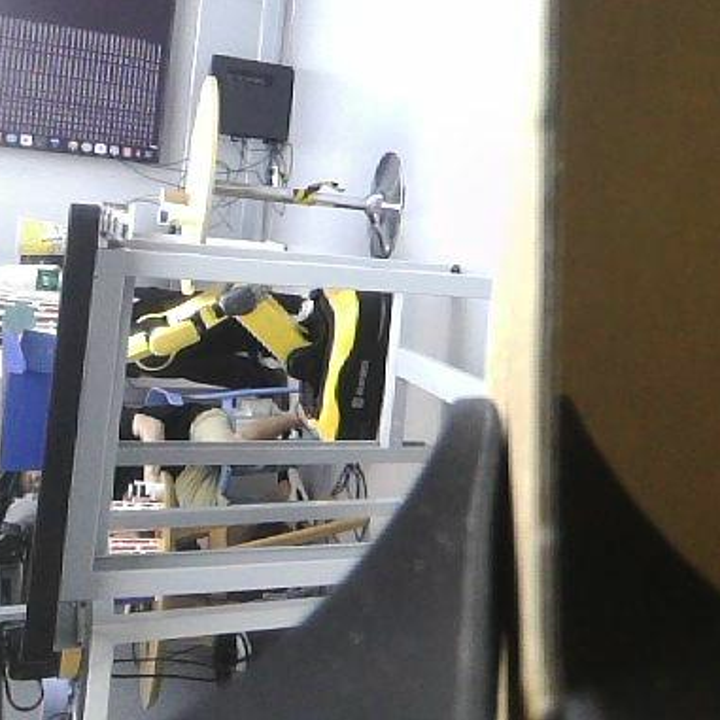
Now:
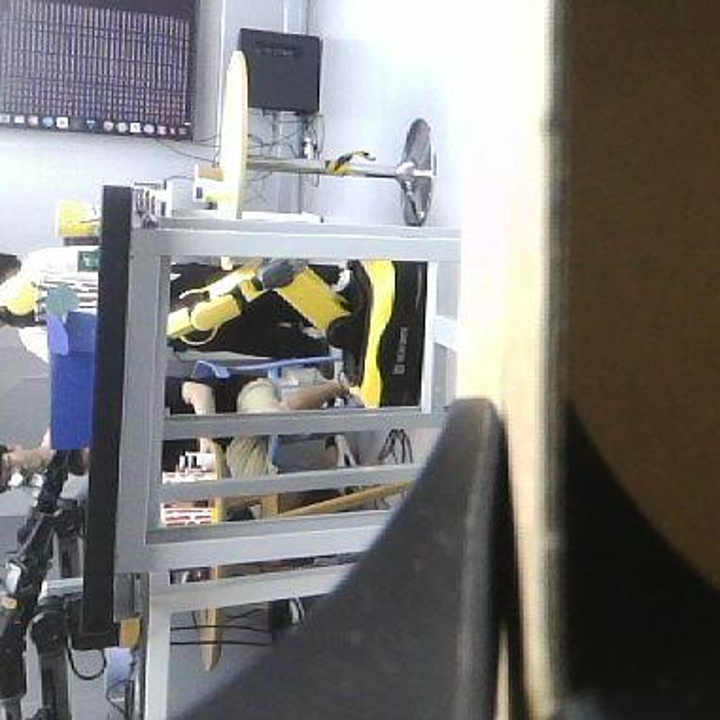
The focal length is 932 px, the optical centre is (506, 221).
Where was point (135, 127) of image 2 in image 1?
[100, 148]
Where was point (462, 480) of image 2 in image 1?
on the gripper
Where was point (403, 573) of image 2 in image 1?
on the gripper
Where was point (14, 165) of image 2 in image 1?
out of view
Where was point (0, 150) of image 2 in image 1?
out of view
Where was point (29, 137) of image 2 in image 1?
out of view
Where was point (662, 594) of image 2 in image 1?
on the gripper
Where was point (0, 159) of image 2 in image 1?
out of view
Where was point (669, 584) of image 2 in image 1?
on the gripper
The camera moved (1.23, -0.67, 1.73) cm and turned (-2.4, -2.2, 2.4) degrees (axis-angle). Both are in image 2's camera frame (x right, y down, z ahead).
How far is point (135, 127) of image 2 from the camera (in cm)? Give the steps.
Same point in image 1: (100, 148)
Lens distortion: small
Corrected for the turn = (100, 148) rotated by (2.4, 2.2, -2.4) degrees = (137, 126)
Parallax in x = 137 - 135 = 2 px, too small to triangulate
Depth ≈ 483.1 cm
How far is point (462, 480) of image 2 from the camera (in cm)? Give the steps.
Same point in image 1: it moves with the camera, so can't triangulate
Depth ≈ 9.3 cm
